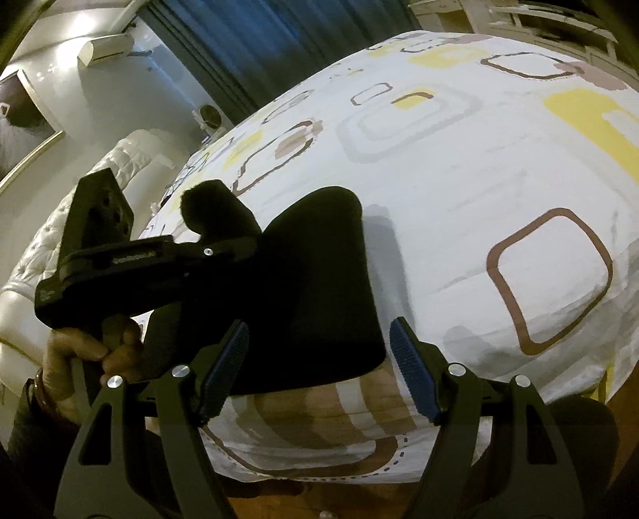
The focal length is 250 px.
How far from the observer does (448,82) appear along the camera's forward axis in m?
0.355

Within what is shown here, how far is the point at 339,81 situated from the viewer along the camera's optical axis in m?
0.767

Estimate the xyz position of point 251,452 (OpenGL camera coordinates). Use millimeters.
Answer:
(-85, -242, -227)

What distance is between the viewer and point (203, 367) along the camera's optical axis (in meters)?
0.074

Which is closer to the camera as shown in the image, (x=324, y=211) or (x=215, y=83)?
(x=324, y=211)

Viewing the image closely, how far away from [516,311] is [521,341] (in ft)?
0.070

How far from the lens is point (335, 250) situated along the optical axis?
0.190 metres

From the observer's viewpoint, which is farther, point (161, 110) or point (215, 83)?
point (215, 83)

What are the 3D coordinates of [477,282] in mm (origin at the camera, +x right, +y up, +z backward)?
(118, -18, -155)

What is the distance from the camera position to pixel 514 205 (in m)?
0.166

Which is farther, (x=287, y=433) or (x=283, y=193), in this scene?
(x=283, y=193)

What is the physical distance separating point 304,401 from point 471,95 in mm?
493

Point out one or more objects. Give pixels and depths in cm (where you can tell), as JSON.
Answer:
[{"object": "pants", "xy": [311, 287]}, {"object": "white padded headboard", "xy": [52, 229]}, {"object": "sheet", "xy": [479, 167], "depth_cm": 20.9}]

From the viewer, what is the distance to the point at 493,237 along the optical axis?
0.541 feet

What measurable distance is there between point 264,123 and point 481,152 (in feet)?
3.032

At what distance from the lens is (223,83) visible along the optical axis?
2289 mm

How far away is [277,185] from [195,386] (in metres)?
0.408

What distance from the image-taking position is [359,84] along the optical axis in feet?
1.980
